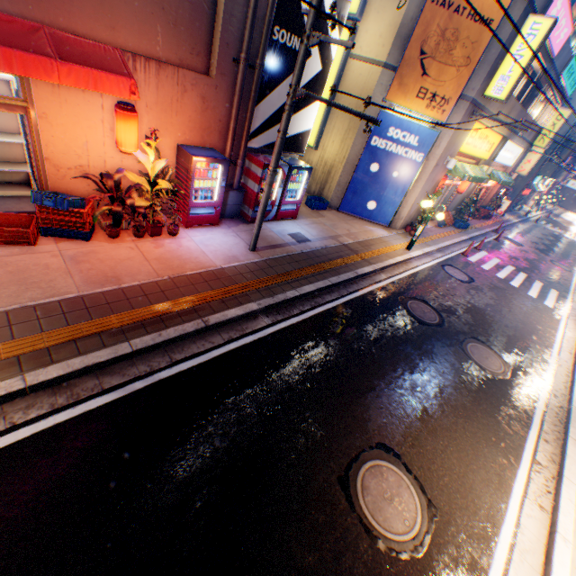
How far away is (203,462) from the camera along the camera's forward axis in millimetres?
4070

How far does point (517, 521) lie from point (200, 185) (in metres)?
9.78

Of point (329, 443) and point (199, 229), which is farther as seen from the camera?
point (199, 229)

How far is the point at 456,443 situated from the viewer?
562 centimetres

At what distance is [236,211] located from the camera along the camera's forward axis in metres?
9.91

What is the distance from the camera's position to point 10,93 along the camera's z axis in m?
6.55

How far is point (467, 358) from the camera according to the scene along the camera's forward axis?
796 centimetres

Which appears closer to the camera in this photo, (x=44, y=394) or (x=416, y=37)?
(x=44, y=394)

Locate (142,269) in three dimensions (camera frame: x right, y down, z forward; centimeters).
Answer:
(-331, -42, 655)

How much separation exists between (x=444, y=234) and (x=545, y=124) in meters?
13.6

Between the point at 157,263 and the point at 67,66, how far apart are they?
3802mm

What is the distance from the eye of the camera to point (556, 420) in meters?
7.00

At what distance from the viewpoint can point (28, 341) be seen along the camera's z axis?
4.45m

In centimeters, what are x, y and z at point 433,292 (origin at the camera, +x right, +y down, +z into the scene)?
(534, 18, 1059)

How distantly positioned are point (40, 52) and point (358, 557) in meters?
8.99

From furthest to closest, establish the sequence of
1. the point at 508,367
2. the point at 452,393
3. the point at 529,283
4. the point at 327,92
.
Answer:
the point at 529,283
the point at 327,92
the point at 508,367
the point at 452,393

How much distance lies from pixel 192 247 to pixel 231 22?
5472mm

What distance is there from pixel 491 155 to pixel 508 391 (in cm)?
1673

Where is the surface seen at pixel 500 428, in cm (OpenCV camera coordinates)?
(463, 307, 627)

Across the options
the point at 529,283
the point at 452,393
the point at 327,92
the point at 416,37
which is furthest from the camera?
the point at 529,283

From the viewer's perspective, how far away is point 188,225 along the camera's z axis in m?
8.46

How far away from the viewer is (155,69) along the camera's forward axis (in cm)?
647

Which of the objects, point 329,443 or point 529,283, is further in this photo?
point 529,283
